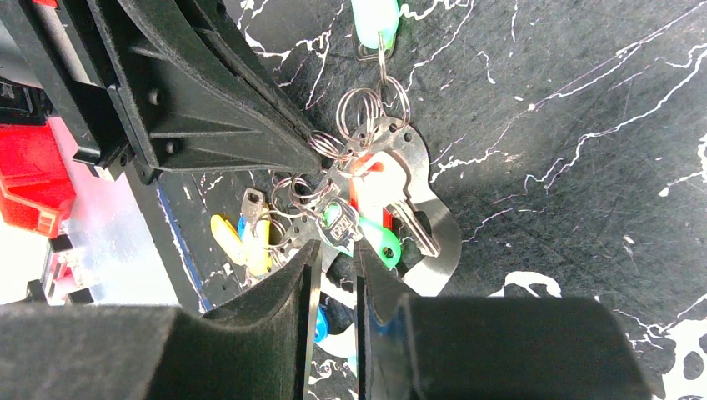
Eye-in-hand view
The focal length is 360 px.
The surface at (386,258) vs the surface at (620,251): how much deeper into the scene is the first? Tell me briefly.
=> Around 56 millimetres, I think.
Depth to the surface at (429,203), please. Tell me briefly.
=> The camera is 161 millimetres from the surface at (429,203).
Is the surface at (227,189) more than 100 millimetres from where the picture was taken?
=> yes
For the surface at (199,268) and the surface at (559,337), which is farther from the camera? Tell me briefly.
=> The surface at (199,268) is further away.
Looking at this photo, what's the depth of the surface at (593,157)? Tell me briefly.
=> Close to 119 millimetres.
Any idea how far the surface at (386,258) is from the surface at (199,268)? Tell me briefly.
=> They're about 220 millimetres apart.
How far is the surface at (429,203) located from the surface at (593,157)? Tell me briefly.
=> roughly 64 millimetres
